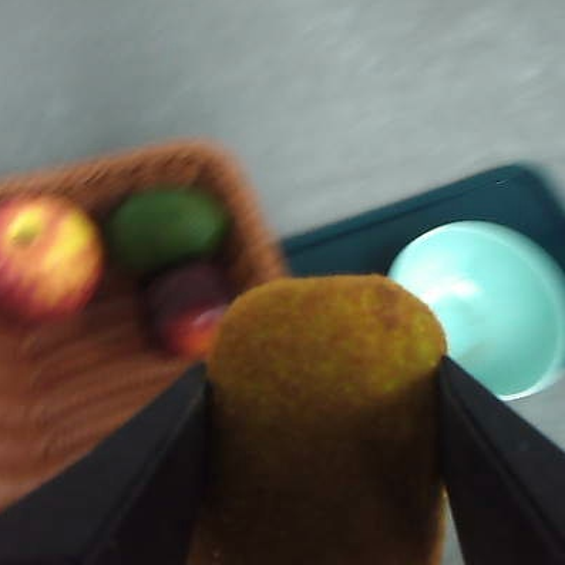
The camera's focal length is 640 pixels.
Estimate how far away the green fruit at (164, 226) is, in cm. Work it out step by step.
Actual size ≈ 7.6 cm
Edge pixels: (108, 242), (223, 210)
Size in the image = √((223 - 108)² + (242 - 210)²) = 119 px
Distance = focal length · actual size / size in the image = 640 · 7.6 / 119 = 40.9 cm
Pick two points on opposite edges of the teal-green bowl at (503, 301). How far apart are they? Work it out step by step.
Actual size ≈ 12.4 cm
Edge pixels: (441, 226), (555, 379)
Size in the image = √((555 - 441)² + (379 - 226)²) = 191 px
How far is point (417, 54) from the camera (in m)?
0.582
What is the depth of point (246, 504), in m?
0.104
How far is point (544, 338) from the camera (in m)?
0.438
